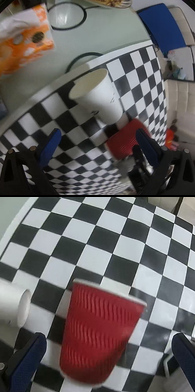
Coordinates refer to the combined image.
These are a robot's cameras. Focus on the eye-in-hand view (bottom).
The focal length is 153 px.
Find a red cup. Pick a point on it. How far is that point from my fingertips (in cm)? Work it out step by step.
Where the fingertips would meet: pixel (109, 332), depth ~ 12.9 cm
Red cup: pixel (97, 333), depth ~ 14.1 cm
Ahead = object depth - fingertip depth = 14.1 - 12.9 = 1.2 cm
Right of the fingertips ~ -1.1 cm
Down from the fingertips ~ 0.4 cm
Straight-line distance = sqrt(ahead**2 + right**2 + down**2) = sqrt(1.2**2 + (-1.1)**2 + 0.4**2) = 1.7 cm
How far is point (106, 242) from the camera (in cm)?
23.7
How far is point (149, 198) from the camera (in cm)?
113.9
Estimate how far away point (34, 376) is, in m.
0.187
